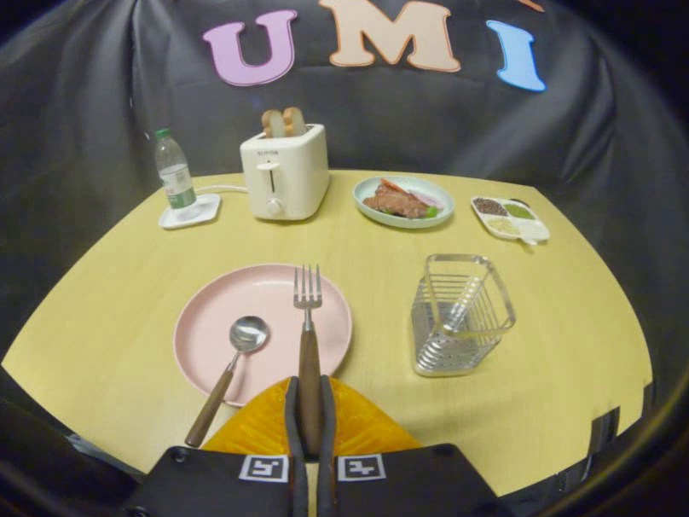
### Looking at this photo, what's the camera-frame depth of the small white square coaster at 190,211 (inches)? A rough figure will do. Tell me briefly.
Looks like 21 inches.

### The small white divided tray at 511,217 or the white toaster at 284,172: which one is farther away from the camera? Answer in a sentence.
I think the small white divided tray.

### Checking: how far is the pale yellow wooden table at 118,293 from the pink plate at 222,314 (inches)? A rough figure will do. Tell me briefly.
Just about 9 inches.

